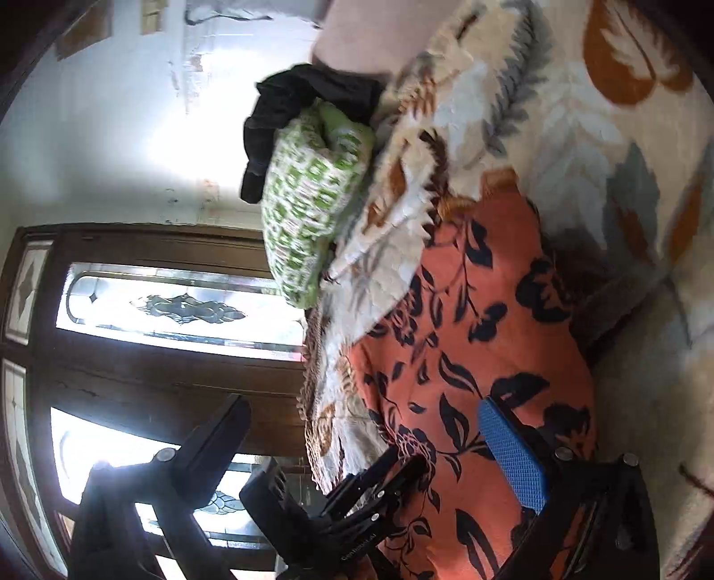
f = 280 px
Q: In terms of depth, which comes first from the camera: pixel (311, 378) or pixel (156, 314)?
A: Pixel (311, 378), it seems.
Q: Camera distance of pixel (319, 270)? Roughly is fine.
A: Roughly 0.65 meters.
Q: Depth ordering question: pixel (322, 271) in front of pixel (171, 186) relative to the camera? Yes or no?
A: yes
